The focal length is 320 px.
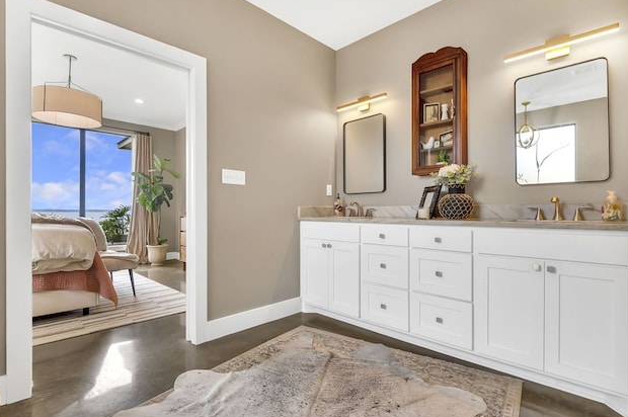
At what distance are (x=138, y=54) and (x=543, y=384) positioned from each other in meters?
3.22

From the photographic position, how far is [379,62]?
10.5 ft

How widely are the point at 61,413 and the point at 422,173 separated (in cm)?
284

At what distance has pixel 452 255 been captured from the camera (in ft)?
6.92

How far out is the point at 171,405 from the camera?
1.55 metres

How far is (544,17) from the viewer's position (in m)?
2.24

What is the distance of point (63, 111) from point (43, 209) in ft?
12.3

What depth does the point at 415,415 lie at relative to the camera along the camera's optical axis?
4.82 feet

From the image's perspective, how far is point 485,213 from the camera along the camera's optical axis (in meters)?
2.48

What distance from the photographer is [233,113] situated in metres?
2.65

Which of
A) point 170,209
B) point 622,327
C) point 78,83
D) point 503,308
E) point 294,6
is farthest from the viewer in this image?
point 170,209

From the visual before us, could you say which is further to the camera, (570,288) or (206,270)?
(206,270)

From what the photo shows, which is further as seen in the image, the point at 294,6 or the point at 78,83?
the point at 78,83

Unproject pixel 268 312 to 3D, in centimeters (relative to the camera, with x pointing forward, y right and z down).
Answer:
(288, -40, 93)

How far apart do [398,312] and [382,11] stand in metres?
2.61

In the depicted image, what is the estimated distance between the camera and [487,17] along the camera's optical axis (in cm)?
250

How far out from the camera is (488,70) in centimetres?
250

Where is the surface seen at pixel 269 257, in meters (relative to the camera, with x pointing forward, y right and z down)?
(2.92, -0.40, 0.45)

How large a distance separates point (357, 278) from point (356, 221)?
478mm

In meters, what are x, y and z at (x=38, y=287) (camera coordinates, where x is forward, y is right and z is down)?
(2.78, -2.37, 0.69)

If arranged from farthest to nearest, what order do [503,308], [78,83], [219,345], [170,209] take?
[170,209], [78,83], [219,345], [503,308]

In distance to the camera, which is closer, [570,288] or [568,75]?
[570,288]

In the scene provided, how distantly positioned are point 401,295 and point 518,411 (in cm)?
96
